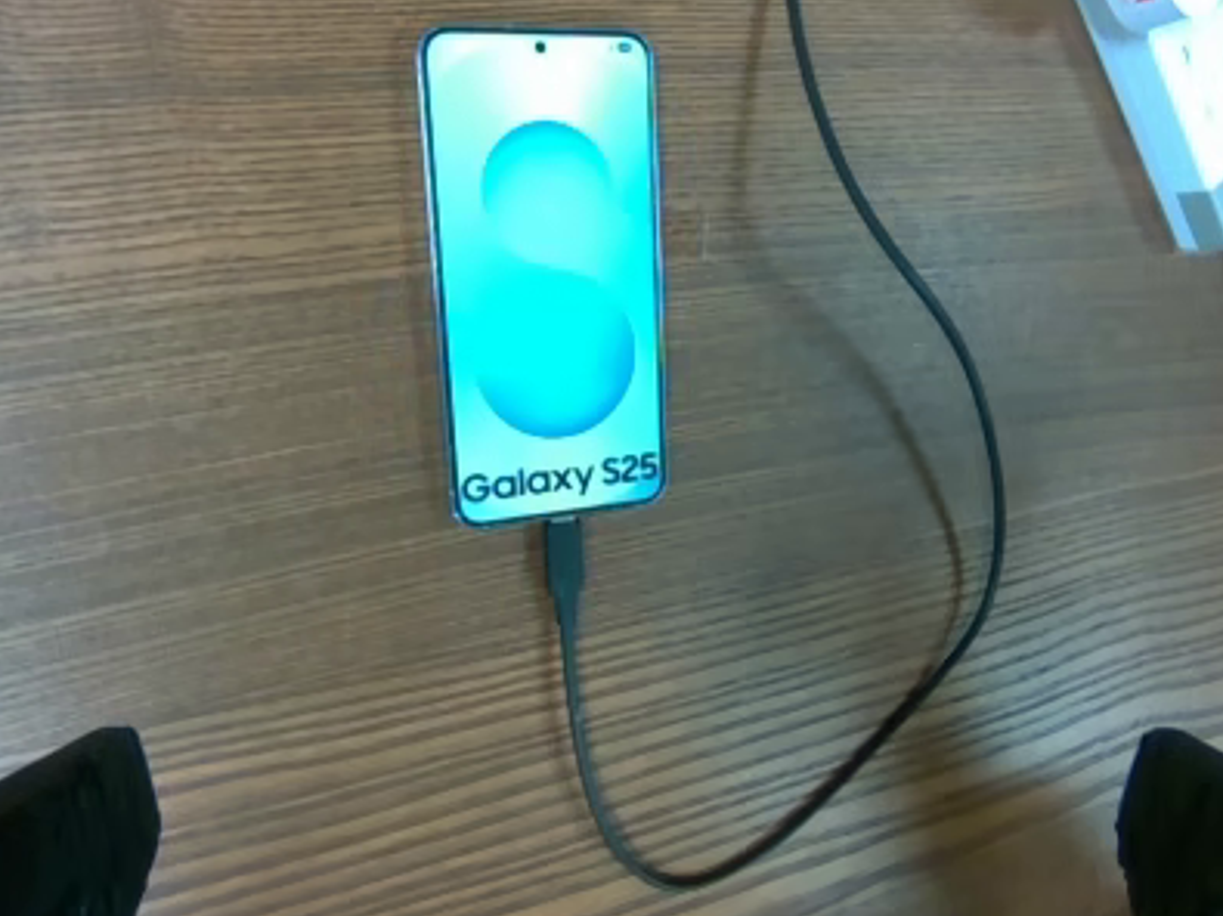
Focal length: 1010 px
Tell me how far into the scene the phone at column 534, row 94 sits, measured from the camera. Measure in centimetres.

About 29.2 cm

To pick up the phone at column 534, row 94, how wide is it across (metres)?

About 0.070 m

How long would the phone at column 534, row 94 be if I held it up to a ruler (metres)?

About 0.143 m

